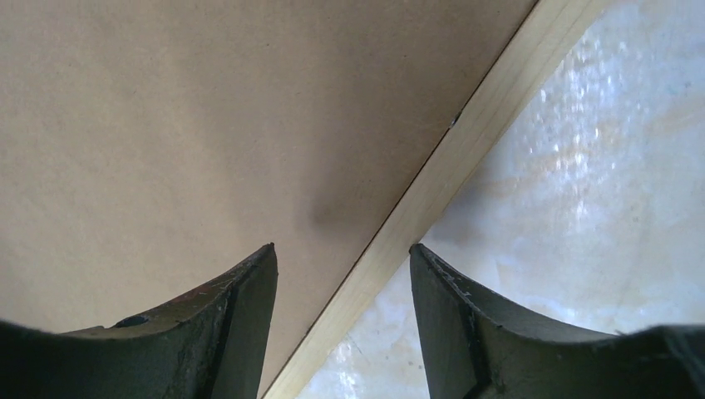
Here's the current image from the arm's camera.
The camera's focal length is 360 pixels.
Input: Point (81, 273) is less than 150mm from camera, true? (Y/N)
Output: N
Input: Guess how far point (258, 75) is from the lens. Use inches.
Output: roughly 5.8in
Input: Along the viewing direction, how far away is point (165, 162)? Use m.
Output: roughly 0.174m
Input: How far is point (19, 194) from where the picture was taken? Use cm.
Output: roughly 22.9cm
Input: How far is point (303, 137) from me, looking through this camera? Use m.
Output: roughly 0.153m
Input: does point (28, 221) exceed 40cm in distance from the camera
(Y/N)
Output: N
